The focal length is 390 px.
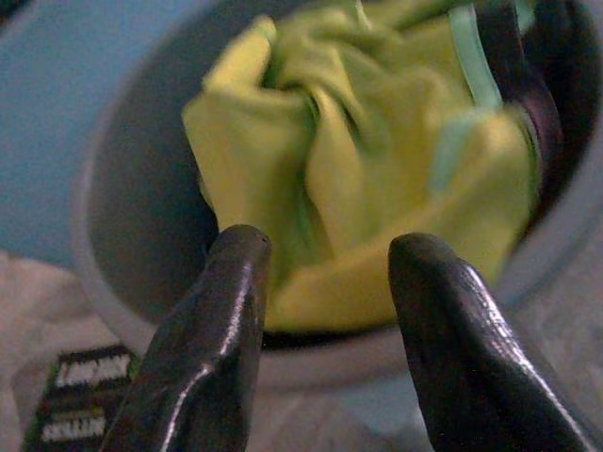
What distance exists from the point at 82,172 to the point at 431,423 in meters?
0.28

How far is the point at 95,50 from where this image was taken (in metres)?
0.31

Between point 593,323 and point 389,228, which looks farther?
point 593,323

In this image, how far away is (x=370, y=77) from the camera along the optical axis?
18.0 cm

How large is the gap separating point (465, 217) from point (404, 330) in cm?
5.3

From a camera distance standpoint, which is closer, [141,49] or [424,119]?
[424,119]

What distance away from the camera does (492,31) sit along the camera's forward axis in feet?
0.53

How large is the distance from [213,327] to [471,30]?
0.17 m

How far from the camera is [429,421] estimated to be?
77 millimetres

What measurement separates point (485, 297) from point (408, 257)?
24 mm

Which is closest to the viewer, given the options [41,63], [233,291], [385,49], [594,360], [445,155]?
[233,291]

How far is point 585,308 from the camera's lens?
2.100 ft

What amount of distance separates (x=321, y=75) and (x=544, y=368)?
0.16 m

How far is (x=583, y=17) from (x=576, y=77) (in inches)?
1.26

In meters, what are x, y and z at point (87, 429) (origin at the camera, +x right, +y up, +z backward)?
(-0.393, -0.371, -0.685)

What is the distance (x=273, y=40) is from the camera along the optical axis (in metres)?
0.21

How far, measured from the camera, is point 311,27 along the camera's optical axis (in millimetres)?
197

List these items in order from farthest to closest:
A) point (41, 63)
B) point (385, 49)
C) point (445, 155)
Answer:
point (41, 63) > point (385, 49) > point (445, 155)

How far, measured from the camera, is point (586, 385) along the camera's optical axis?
0.59 metres

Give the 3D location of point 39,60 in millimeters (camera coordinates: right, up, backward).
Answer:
(-202, 128, -287)

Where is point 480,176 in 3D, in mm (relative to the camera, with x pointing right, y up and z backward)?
(58, 16, -122)

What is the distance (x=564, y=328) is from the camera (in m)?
0.64

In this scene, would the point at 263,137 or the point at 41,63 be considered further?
the point at 41,63
